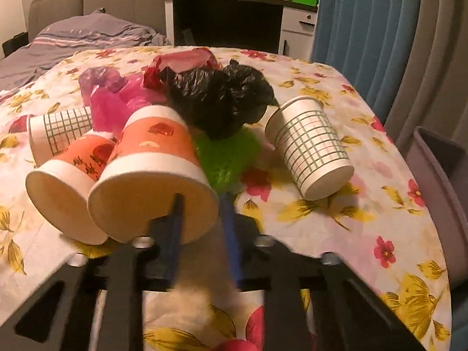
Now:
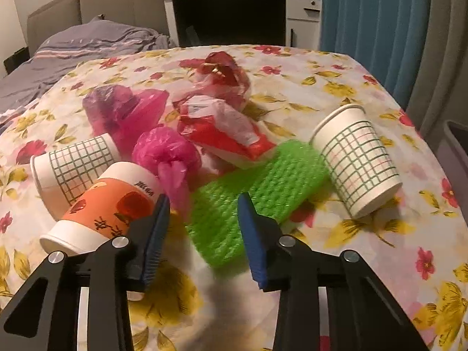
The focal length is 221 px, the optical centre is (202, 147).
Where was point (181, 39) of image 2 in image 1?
[177, 39]
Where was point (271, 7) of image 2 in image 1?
[268, 17]
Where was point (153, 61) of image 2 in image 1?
[146, 55]
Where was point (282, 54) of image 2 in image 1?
[267, 60]
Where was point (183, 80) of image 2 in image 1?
hidden
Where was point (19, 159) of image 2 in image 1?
[11, 129]
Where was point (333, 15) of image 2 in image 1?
[327, 30]
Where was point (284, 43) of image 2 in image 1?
[275, 52]
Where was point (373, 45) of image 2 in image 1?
[360, 60]
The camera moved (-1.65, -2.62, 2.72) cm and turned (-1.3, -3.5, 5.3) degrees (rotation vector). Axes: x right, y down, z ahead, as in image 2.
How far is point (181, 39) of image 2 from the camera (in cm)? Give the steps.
In image 1: (177, 39)
Lens distortion: too large to triangulate
Depth by eye: about 132.4 cm
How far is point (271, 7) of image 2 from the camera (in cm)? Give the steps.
In image 1: (268, 17)
Lens distortion: too large to triangulate
Depth by eye: about 110.9 cm
